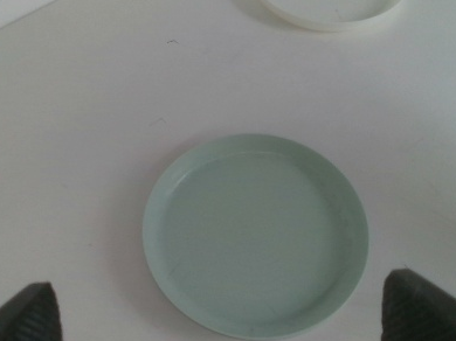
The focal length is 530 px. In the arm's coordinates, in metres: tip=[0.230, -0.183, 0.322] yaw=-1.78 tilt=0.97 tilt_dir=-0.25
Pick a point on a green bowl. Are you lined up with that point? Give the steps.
Green bowl: at (256, 235)
Where the gripper would land, going straight down: below the image
Offset right in the image ≈ 0.054 m
Offset up in the image ≈ 0.184 m
Image right, in the arm's axes = (cos(yaw), sin(yaw)) = (cos(-1.78), sin(-1.78)) = (-0.208, -0.978)
Image up, in the arm's axes = (-sin(yaw), cos(yaw)) = (0.978, -0.208)
Move = offset right * image right + offset up * image up = 0.054 * (-0.208, -0.978) + 0.184 * (0.978, -0.208) = (0.169, -0.091) m
Target = tip + move = (0.230, -0.183) + (0.169, -0.091) = (0.399, -0.274) m
Length of the move = sqrt(0.169^2 + (-0.091)^2) = 0.192 m
Lined up (within 0.02 m)? 0.192 >= 0.02, so no
